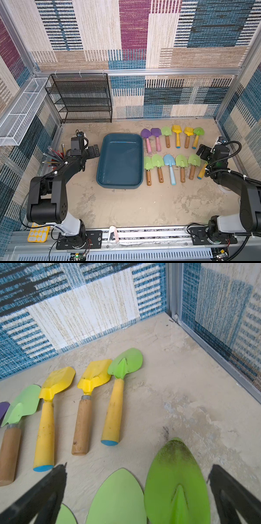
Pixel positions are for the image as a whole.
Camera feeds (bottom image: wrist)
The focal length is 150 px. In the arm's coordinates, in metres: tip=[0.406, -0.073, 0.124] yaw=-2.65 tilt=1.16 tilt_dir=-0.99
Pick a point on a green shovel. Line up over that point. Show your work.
Green shovel: pixel (177, 489)
Spot straight below the gripper: (153, 493)
Offset right in the image ≈ 0.025 m
Offset up in the image ≈ 0.004 m
Image right, in the arm's axes = (cos(yaw), sin(yaw)) = (cos(-2.65), sin(-2.65)) = (-0.882, -0.472)
Image up, in the arm's axes = (-sin(yaw), cos(yaw)) = (0.472, -0.882)
Move = offset right · image right + offset up · image up = 0.025 · (-0.882, -0.472) + 0.004 · (0.472, -0.882) = (-0.020, -0.015) m
New position = tip + move = (0.406, -0.073) + (-0.020, -0.015) = (0.386, -0.088) m
Length of the move = √((-0.020)² + (-0.015)²) = 0.025 m
Lined up before moving (within 0.02 m)? 0.025 ≥ 0.02, so no
